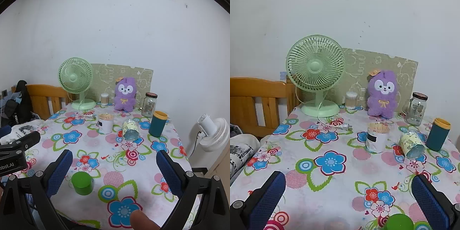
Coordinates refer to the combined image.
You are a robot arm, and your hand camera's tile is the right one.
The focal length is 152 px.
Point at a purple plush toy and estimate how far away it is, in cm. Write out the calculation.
Location: (382, 94)
Endpoints: (367, 93), (397, 94)
Apparent size = √((397 - 367)² + (94 - 93)²) = 30 px
Actual size ≈ 13.8 cm
Depth = focal length · actual size / apparent size = 152 · 13.8 / 30 = 69.9 cm
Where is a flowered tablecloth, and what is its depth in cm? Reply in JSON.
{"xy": [336, 189], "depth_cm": 31.4}
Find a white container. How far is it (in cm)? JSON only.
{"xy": [377, 137], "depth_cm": 42.3}
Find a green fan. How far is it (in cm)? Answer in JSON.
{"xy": [316, 75], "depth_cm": 50.0}
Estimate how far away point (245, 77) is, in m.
0.675
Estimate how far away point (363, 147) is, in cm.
46.5
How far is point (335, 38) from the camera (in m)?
0.612
